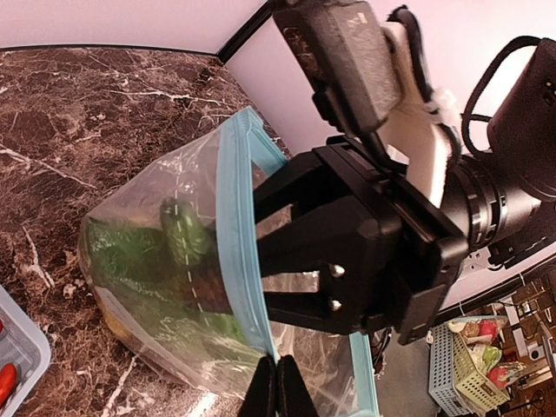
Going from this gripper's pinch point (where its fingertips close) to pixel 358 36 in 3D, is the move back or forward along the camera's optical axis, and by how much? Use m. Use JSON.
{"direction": "back", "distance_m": 0.017}

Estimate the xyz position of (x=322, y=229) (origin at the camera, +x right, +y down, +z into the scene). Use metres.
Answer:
(0.018, 0.007, 0.104)

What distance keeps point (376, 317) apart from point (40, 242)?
0.308 m

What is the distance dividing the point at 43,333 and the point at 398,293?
290mm

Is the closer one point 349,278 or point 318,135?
point 349,278

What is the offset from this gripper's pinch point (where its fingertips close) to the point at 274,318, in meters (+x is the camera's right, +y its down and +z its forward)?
(-0.001, -0.005, 0.035)

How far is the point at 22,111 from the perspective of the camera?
27.5 cm

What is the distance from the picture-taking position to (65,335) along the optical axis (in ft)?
0.717

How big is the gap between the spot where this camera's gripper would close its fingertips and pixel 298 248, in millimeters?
43

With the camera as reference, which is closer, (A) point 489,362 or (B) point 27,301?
(B) point 27,301

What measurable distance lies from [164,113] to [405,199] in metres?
0.468

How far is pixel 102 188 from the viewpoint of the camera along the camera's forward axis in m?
0.326

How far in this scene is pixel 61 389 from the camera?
0.617 ft

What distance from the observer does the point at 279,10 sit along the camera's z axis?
0.292 ft

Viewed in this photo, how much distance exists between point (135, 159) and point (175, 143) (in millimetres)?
93

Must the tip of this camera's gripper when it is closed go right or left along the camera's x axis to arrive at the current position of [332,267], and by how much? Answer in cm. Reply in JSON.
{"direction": "right", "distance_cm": 2.1}

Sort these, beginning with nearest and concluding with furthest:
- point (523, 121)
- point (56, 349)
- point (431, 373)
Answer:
point (523, 121)
point (56, 349)
point (431, 373)

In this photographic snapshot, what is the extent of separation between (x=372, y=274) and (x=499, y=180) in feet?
0.311

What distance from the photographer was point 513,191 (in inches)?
4.90

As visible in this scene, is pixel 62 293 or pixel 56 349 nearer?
pixel 56 349

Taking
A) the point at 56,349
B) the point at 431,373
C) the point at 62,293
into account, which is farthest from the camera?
the point at 431,373

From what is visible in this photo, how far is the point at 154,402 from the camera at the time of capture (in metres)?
0.245

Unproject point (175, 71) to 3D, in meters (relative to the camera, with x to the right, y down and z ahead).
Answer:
(-0.202, -0.291, 0.562)

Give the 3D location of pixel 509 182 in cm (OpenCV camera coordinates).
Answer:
(13.0, -1.5, 12.5)

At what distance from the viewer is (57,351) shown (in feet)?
0.673

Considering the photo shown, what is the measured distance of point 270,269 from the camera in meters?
0.109

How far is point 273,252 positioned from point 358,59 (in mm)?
72
